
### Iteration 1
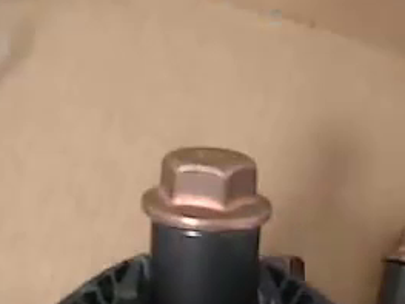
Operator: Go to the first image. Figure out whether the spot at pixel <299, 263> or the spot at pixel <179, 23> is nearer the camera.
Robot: spot at pixel <299, 263>

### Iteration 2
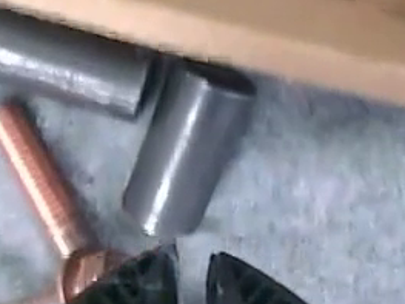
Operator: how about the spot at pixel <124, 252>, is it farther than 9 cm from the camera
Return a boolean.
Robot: True
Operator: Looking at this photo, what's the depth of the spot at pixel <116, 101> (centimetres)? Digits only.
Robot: 13.6
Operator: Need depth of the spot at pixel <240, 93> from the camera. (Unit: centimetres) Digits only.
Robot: 13.7

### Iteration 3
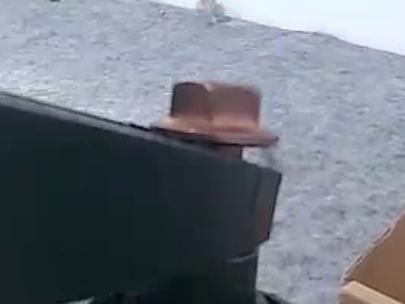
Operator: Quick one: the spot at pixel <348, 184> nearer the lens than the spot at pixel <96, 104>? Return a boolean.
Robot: True
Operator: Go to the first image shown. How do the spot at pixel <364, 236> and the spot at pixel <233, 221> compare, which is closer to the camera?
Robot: spot at pixel <233, 221>
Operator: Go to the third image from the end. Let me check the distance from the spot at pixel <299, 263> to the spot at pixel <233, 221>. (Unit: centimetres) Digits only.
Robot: 6.0
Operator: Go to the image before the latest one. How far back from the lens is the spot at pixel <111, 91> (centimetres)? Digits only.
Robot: 13.5
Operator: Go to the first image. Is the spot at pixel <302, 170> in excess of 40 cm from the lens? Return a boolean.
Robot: False
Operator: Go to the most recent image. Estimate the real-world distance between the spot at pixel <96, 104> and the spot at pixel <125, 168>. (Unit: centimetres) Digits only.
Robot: 33.2
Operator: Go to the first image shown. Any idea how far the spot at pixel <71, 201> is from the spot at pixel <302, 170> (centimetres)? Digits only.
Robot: 6.0
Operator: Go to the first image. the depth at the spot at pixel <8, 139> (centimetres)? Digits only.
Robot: 18.4
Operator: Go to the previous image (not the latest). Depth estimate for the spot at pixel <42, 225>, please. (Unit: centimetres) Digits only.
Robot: 16.1
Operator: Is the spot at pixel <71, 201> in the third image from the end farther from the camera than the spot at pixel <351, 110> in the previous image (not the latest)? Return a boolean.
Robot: True
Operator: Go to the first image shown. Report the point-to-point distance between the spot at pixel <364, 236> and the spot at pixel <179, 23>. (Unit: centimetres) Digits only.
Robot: 7.6
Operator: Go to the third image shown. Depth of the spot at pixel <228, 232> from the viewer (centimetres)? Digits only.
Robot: 10.1
